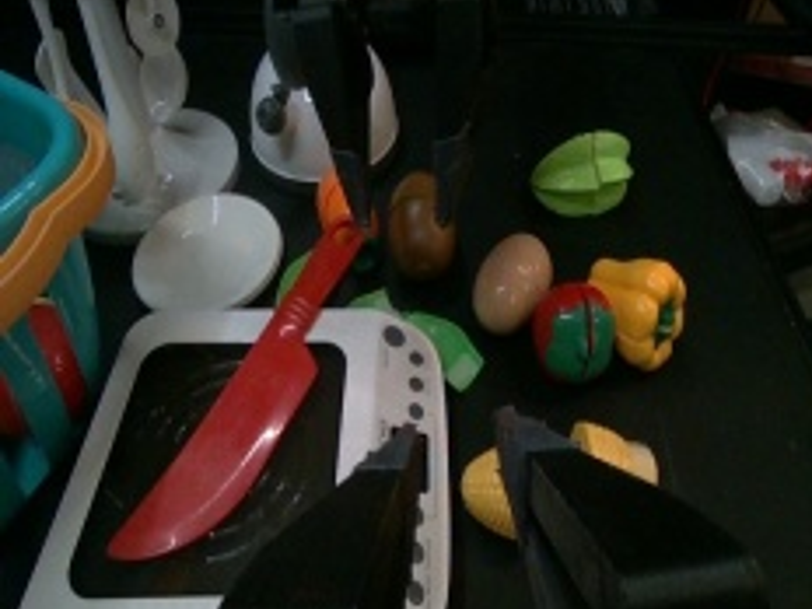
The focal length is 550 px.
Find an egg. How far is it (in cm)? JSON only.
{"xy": [421, 246], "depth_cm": 39.0}
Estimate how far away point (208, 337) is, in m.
0.322
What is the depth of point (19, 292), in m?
0.217
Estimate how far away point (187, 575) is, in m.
0.245
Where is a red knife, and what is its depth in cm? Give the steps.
Pixel: (218, 463)
Edges: (226, 387), (284, 426)
Span in the image = √((284 - 226)² + (426 - 387)²) = 70 px
Real span ≈ 3.8 cm
Depth = focal length × real span / span in the image = 550 × 3.8 / 70 = 29.9 cm
